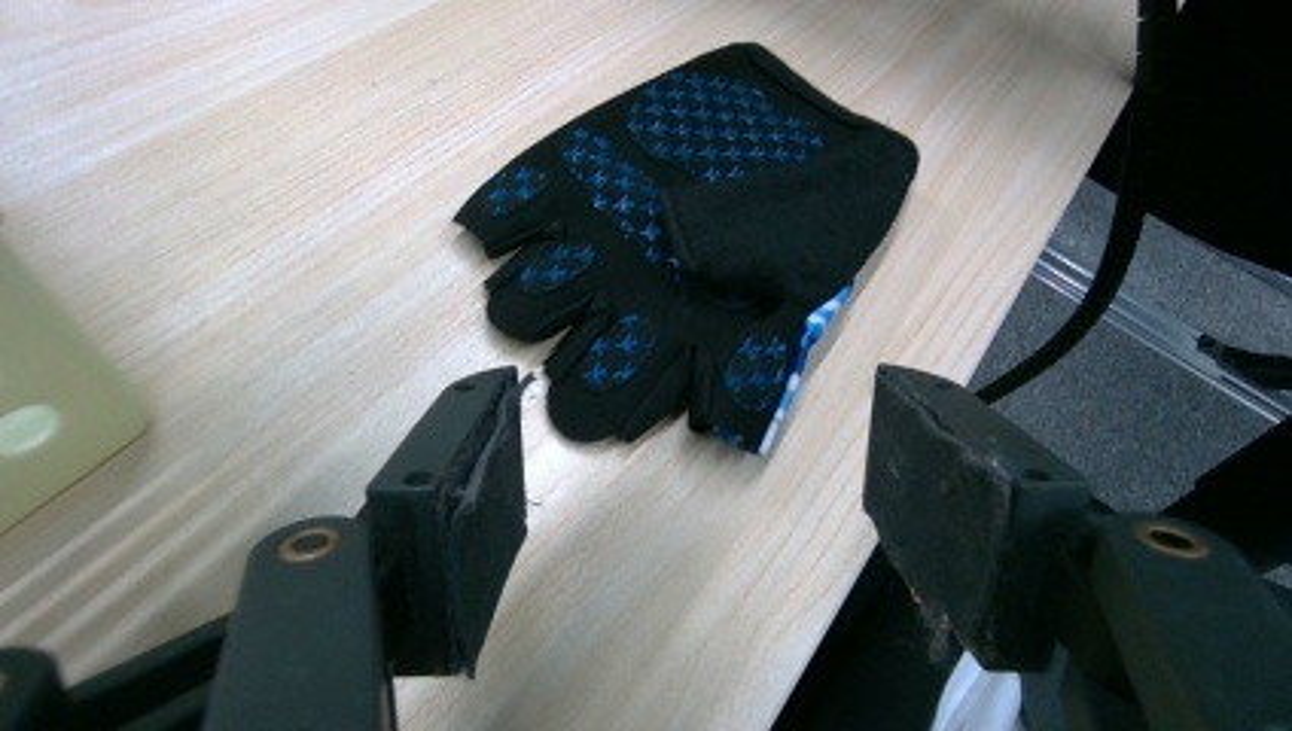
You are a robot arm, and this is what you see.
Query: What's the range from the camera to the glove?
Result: 157 millimeters.
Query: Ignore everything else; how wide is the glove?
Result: 84 millimeters.
